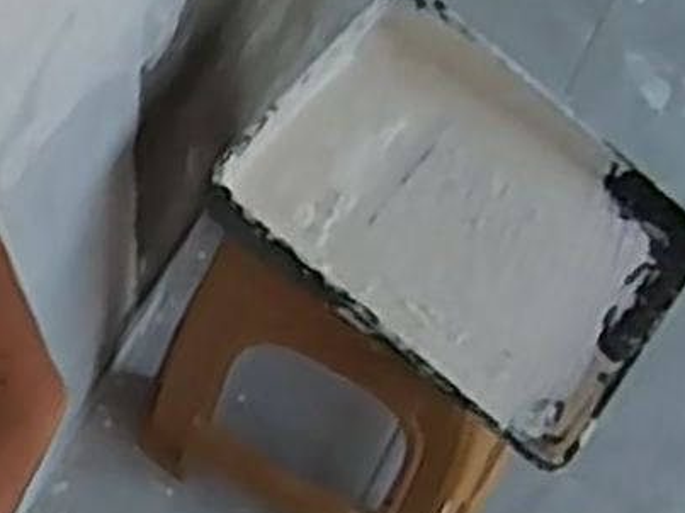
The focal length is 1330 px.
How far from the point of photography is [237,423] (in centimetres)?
145.0

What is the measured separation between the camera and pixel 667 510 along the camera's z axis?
1462 mm

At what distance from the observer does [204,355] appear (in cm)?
125.0

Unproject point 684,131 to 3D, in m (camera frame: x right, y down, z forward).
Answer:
(0.422, -0.155, 1.664)

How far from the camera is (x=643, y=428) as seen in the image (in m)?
1.494

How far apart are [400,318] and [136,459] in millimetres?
463

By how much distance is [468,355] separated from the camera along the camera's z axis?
1051mm

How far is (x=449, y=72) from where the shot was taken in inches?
44.33

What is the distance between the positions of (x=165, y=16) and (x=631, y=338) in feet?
1.461

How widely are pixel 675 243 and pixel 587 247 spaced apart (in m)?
0.073

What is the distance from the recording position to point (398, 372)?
1061 millimetres

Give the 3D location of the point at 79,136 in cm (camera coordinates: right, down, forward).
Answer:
(-18.8, -8.5, 93.8)

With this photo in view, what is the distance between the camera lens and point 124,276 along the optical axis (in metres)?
1.276

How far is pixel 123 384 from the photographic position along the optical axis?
4.713 ft

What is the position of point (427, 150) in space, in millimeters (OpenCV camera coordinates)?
(71, -89, 1115)
